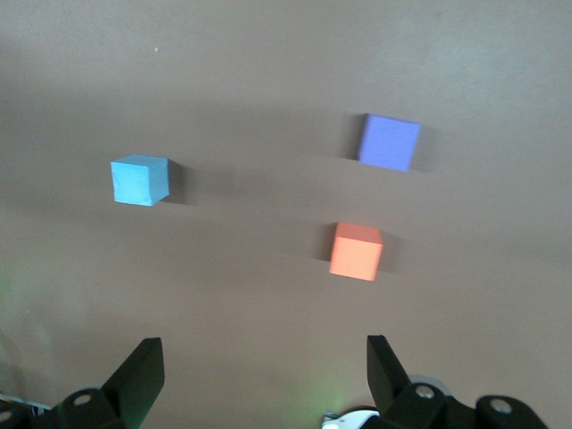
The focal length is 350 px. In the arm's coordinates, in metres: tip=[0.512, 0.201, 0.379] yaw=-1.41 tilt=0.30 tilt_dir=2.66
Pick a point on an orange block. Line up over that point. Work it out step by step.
Orange block: at (357, 251)
Where the gripper would land: (323, 168)
Offset right in the image ≈ 0.054 m
Offset up in the image ≈ -0.106 m
Image right, in the arm's axes = (cos(yaw), sin(yaw)) = (cos(-1.41), sin(-1.41)) = (0.160, -0.987)
Image up, in the arm's axes = (-sin(yaw), cos(yaw)) = (0.987, 0.160)
Move = offset right × image right + offset up × image up = 0.054 × (0.160, -0.987) + (-0.106) × (0.987, 0.160) = (-0.096, -0.070) m
Target = tip + move = (0.512, 0.201) + (-0.096, -0.070) = (0.416, 0.131) m
Distance to move = √((-0.096)² + (-0.070)²) = 0.119 m
Lined up before the move (within 0.02 m)? 0.119 ≥ 0.02, so no
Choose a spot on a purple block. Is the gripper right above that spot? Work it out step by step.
Purple block: at (389, 142)
Where the gripper would land: (323, 168)
Offset right in the image ≈ 0.085 m
Offset up in the image ≈ 0.049 m
Image right, in the arm's axes = (cos(yaw), sin(yaw)) = (cos(-1.41), sin(-1.41)) = (0.160, -0.987)
Image up, in the arm's axes = (-sin(yaw), cos(yaw)) = (0.987, 0.160)
Move = offset right × image right + offset up × image up = 0.085 × (0.160, -0.987) + 0.049 × (0.987, 0.160) = (0.062, -0.076) m
Target = tip + move = (0.512, 0.201) + (0.062, -0.076) = (0.574, 0.125) m
Distance to move = √(0.062² + (-0.076)²) = 0.098 m
Lined up (within 0.02 m)? 0.098 ≥ 0.02, so no
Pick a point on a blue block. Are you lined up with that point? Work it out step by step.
Blue block: at (139, 179)
Where the gripper would land: (323, 168)
Offset right in the image ≈ -0.259 m
Offset up in the image ≈ -0.006 m
Image right, in the arm's axes = (cos(yaw), sin(yaw)) = (cos(-1.41), sin(-1.41)) = (0.160, -0.987)
Image up, in the arm's axes = (-sin(yaw), cos(yaw)) = (0.987, 0.160)
Move = offset right × image right + offset up × image up = -0.259 × (0.160, -0.987) + (-0.006) × (0.987, 0.160) = (-0.047, 0.255) m
Target = tip + move = (0.512, 0.201) + (-0.047, 0.255) = (0.465, 0.456) m
Distance to move = √((-0.047)² + 0.255²) = 0.259 m
Lined up (within 0.02 m)? 0.259 ≥ 0.02, so no
